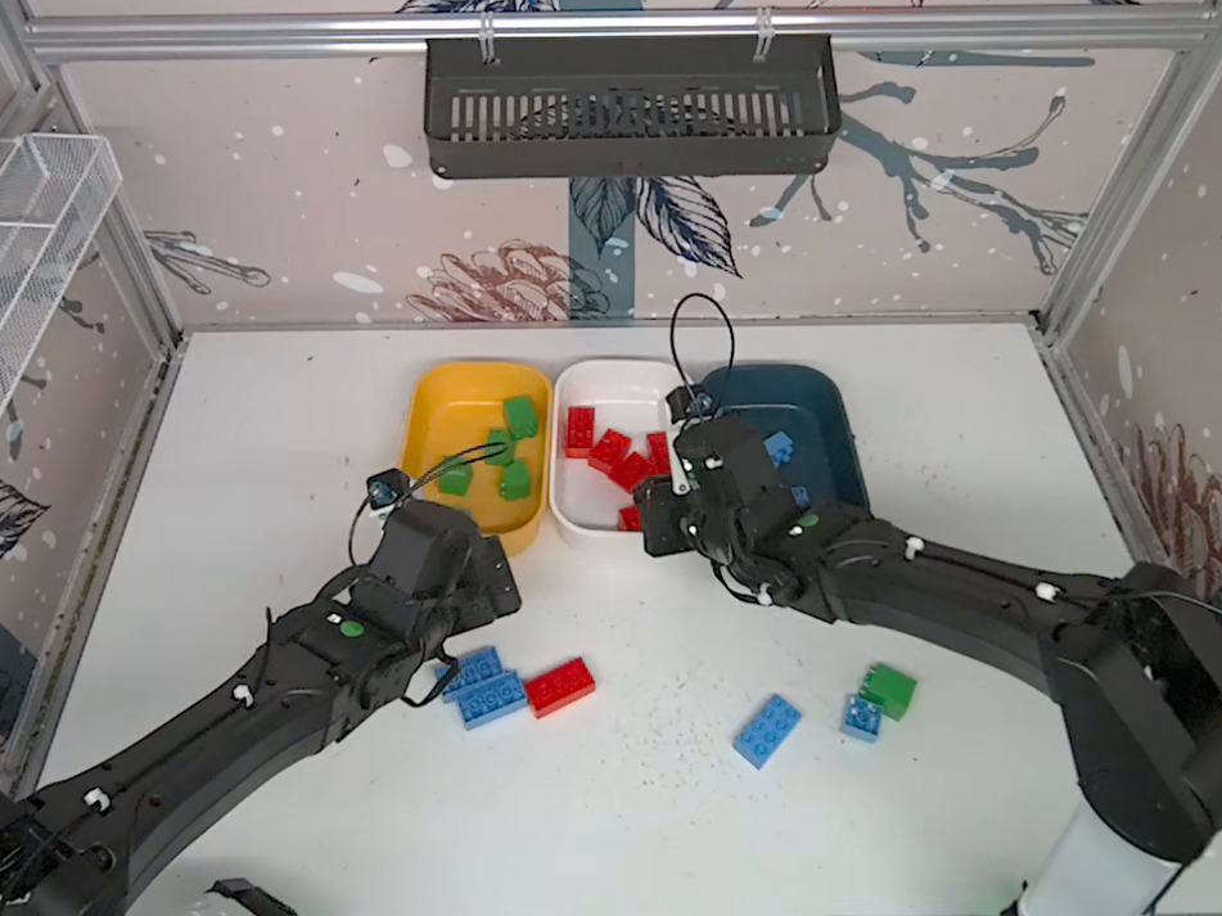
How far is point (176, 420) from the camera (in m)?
1.15
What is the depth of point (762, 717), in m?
0.89
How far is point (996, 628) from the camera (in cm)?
53.3
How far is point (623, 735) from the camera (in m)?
0.89
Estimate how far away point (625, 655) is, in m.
0.94
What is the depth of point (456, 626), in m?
0.77
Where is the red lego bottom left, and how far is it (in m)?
(569, 682), 0.908 m
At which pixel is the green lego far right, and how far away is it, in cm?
(893, 691), 88.9 cm
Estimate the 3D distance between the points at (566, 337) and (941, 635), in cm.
76.3
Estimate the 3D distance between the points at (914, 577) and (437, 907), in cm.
50.6
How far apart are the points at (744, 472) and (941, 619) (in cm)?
17.8
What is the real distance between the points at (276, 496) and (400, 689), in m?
0.49
